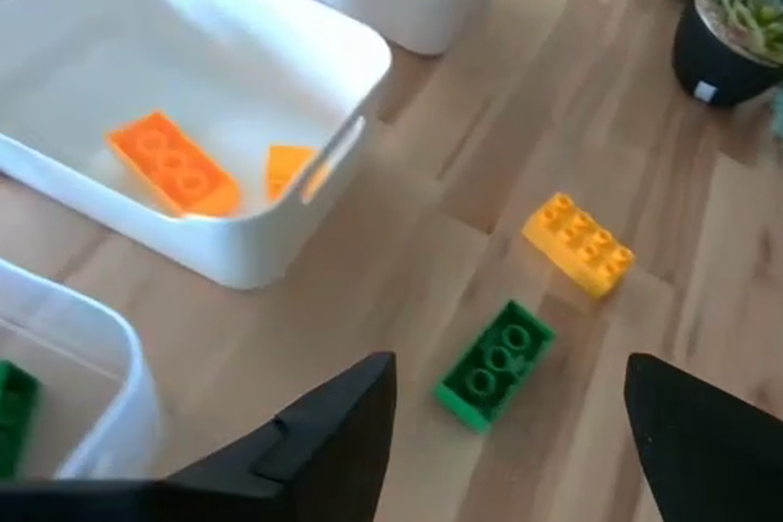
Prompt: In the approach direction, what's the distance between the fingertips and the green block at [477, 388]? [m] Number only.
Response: 0.138

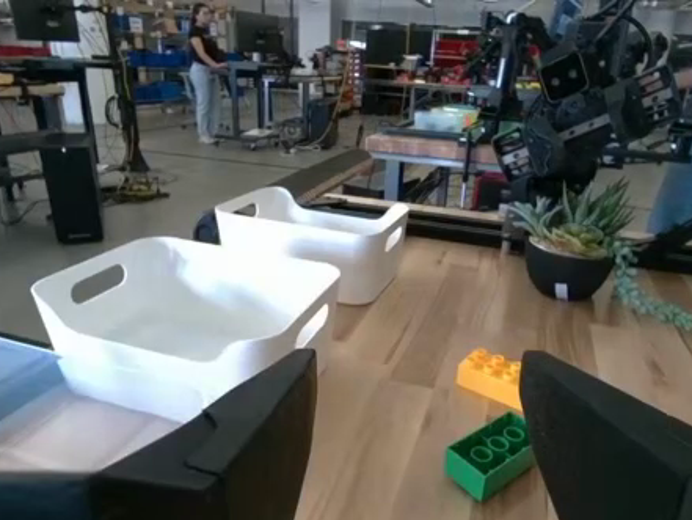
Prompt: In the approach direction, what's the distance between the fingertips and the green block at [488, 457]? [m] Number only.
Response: 0.161

